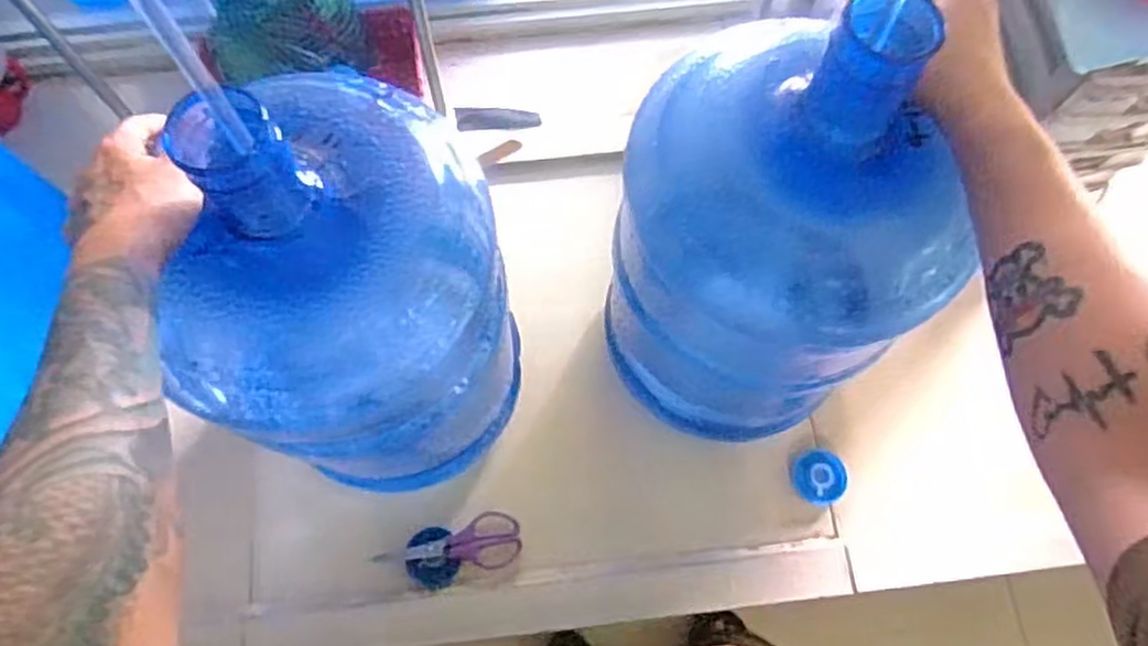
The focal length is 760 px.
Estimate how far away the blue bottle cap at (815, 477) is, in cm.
80.0
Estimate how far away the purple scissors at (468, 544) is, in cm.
76.8
